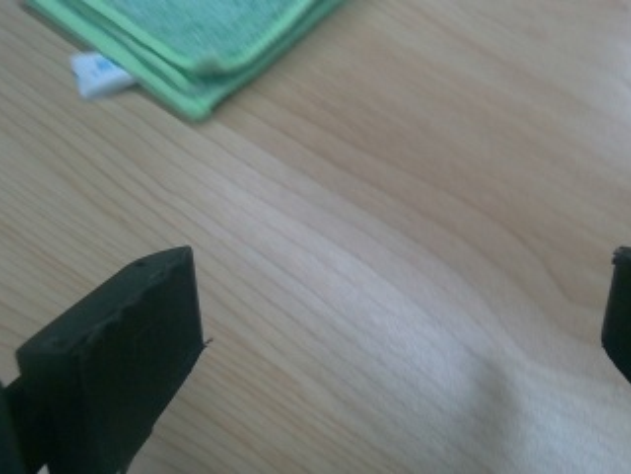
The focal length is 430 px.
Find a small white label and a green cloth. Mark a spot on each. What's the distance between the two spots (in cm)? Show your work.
Small white label: pixel (103, 78), depth: about 17.5 cm
Green cloth: pixel (192, 46), depth: about 18.8 cm
Difference in the image plane: about 3.7 cm
Depth difference = 18.8 - 17.5 = 1.3 cm
Total distance = sqrt(difference in the image plane^2 + depth difference^2) = sqrt(3.7^2 + 1.3^2) = 3.9 cm
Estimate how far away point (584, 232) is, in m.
0.15
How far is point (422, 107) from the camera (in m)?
0.18
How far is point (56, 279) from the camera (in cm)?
14.2
